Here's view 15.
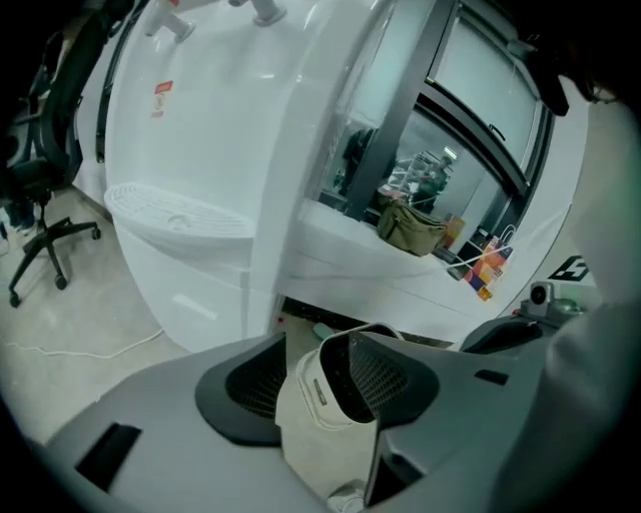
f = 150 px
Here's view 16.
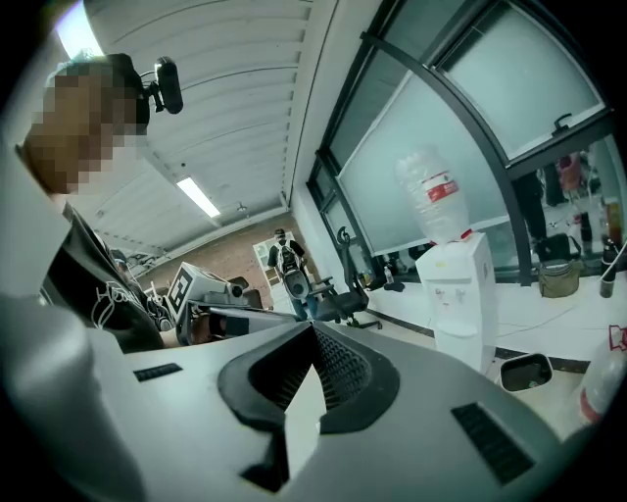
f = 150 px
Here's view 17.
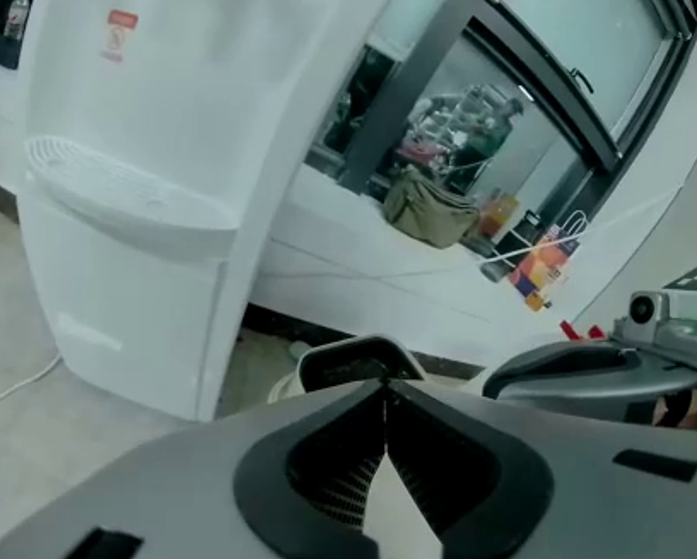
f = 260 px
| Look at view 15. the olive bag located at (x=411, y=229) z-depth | 0.464 m |
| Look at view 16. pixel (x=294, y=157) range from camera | 2.175 m |
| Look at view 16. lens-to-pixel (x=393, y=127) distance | 0.960 m |
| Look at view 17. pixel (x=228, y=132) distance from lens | 0.184 m |
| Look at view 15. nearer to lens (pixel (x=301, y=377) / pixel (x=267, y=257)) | Pixel (x=267, y=257) |
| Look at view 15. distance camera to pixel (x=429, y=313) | 0.518 m |
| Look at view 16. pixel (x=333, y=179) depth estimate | 2.063 m |
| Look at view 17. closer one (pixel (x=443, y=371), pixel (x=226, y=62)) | Pixel (x=226, y=62) |
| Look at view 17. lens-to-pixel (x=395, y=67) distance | 0.585 m |
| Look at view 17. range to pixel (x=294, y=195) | 0.522 m |
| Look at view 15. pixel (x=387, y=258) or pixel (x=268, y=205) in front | Pixel (x=268, y=205) |
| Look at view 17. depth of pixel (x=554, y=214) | 0.918 m |
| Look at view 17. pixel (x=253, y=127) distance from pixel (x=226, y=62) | 0.057 m |
